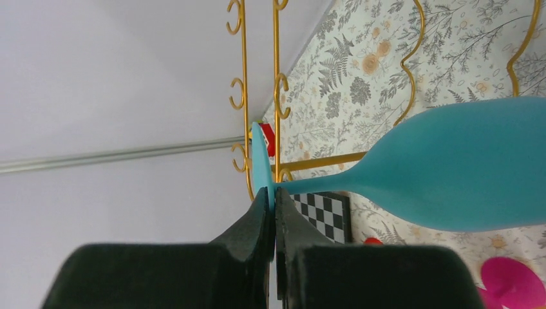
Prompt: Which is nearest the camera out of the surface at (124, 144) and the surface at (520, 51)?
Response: The surface at (520, 51) is closer.

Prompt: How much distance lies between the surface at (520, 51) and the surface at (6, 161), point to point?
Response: It comes to 120.4 cm.

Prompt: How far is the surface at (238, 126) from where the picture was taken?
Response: I'd estimate 106.1 cm.

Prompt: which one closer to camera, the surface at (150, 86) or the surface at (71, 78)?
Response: It looks like the surface at (71, 78) is nearer.

